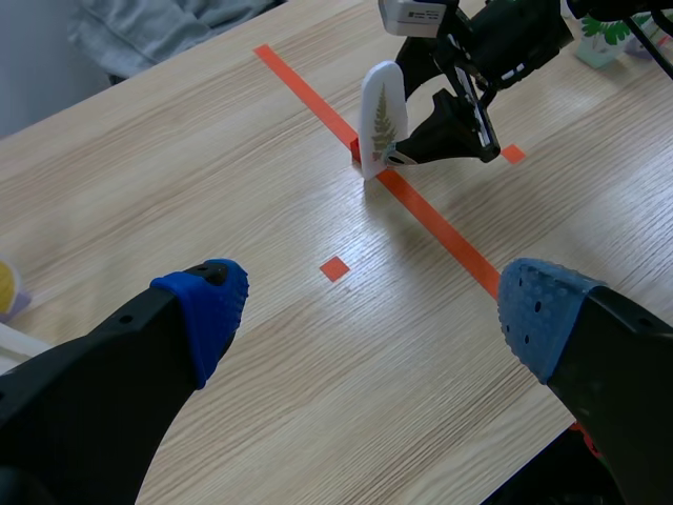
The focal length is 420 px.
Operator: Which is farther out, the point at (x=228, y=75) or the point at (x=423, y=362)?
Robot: The point at (x=228, y=75).
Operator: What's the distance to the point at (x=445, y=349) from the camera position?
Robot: 0.329 metres.
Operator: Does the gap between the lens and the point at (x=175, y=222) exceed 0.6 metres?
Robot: No.
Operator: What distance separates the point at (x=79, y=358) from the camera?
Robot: 0.068 metres.
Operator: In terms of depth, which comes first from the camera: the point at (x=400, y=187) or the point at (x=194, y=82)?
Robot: The point at (x=400, y=187).
